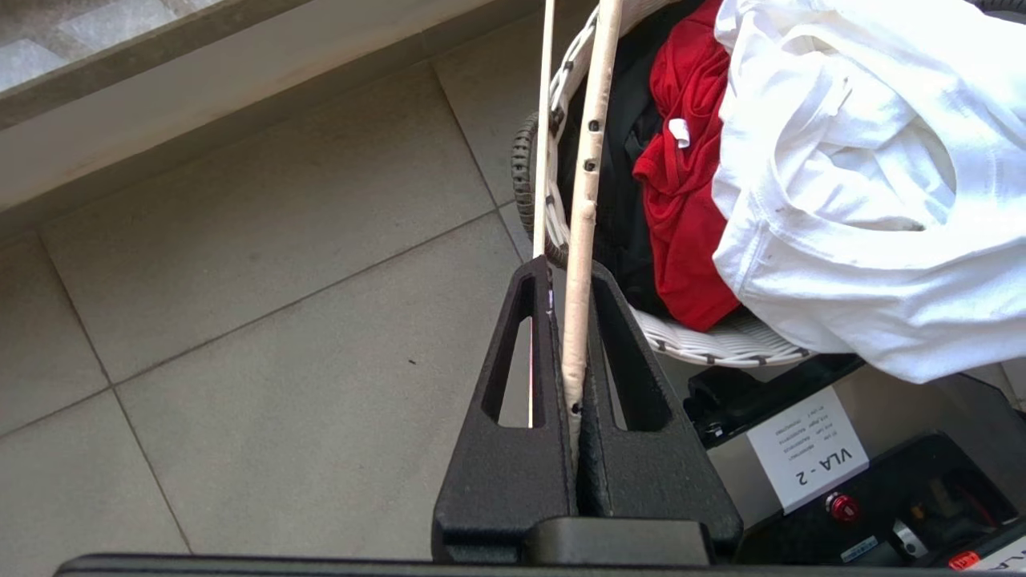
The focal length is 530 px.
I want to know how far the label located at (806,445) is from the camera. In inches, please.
About 20.5 in.

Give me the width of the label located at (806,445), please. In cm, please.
The label located at (806,445): about 9.7 cm.

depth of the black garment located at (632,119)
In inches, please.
Around 17.5 in.

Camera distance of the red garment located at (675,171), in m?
0.421 m or so.

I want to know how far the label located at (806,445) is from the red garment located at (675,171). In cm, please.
It's about 31.4 cm.

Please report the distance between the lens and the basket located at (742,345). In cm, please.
Maybe 45.7 cm.

